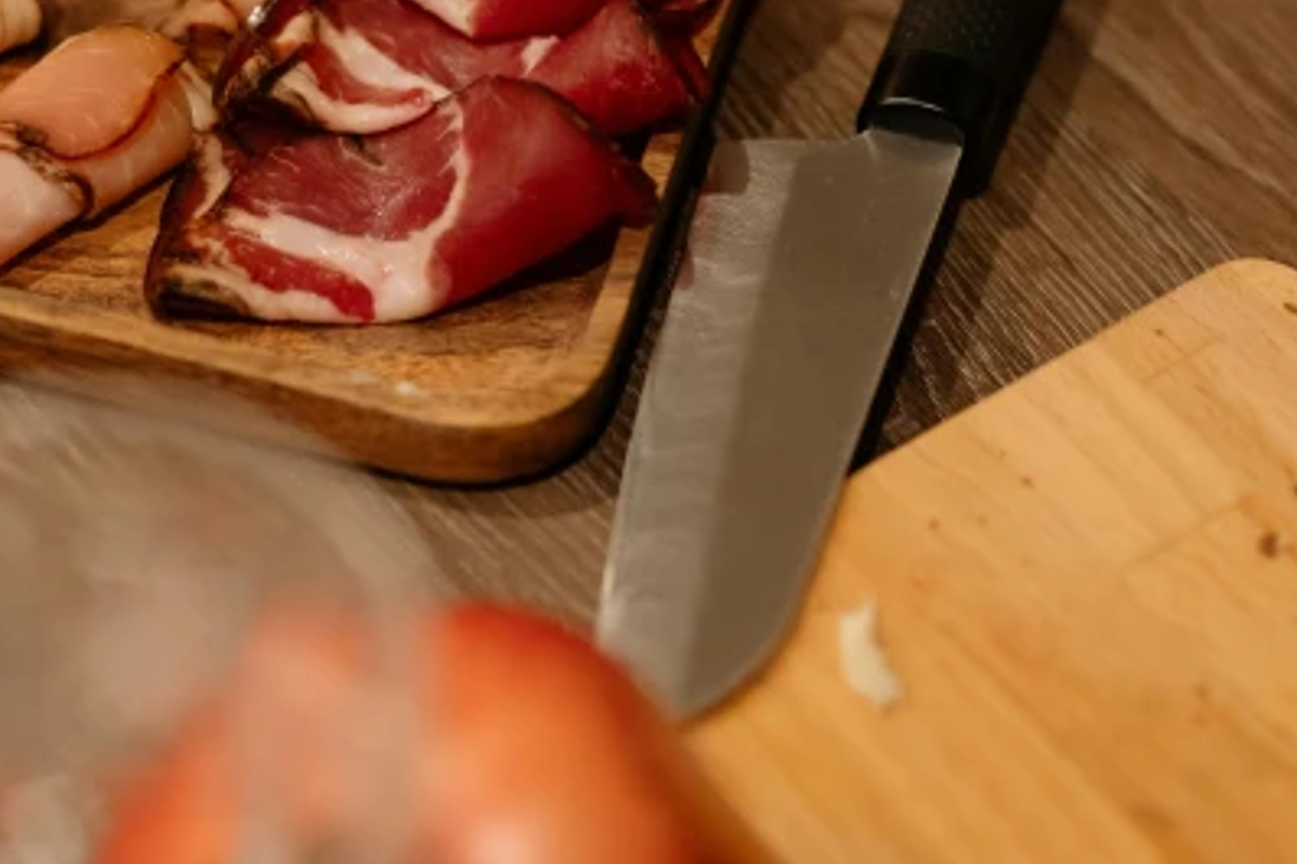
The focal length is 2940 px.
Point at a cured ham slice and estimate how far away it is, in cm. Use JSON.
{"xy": [389, 213], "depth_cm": 56.7}
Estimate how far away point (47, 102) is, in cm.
57.8
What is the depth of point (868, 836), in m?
0.497
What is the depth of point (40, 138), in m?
0.573
